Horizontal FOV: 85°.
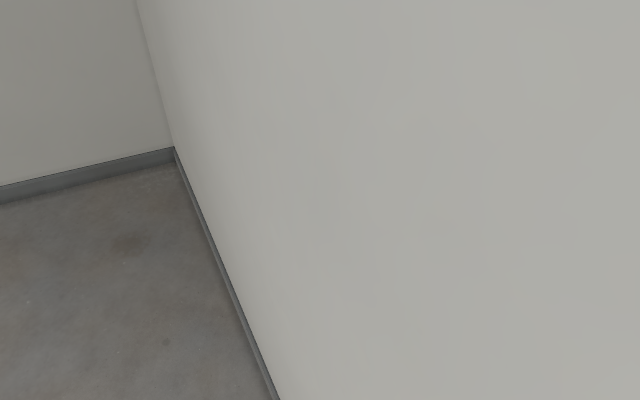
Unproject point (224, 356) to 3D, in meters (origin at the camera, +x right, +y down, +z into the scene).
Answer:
(-0.369, 0.604, 1.354)

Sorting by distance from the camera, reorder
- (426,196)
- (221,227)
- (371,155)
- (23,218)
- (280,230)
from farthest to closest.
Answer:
1. (23,218)
2. (221,227)
3. (280,230)
4. (371,155)
5. (426,196)

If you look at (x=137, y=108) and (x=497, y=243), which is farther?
(x=137, y=108)

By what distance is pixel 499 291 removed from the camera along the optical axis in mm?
188

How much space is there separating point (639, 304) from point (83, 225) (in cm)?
199.7

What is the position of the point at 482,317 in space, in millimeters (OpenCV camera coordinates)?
(95, 69, 205)

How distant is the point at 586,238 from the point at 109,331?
1622 millimetres

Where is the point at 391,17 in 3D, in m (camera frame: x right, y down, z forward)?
(0.040, -0.103, 0.197)

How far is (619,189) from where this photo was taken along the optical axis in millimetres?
125

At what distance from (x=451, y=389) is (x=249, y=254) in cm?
65.4

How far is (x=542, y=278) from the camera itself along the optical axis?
163mm

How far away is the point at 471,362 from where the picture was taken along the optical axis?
22.7cm

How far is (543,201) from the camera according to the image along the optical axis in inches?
5.94

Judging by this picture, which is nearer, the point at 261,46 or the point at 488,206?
the point at 488,206

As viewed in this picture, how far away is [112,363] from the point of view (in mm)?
1298

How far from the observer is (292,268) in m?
0.54

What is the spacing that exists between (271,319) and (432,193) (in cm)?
73.4

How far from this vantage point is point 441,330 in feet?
0.81

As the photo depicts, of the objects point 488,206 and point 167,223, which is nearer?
point 488,206

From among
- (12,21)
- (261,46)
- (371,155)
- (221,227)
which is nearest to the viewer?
(371,155)

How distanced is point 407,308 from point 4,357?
64.84 inches

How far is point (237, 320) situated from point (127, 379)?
42.7 cm

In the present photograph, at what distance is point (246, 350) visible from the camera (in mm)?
1377
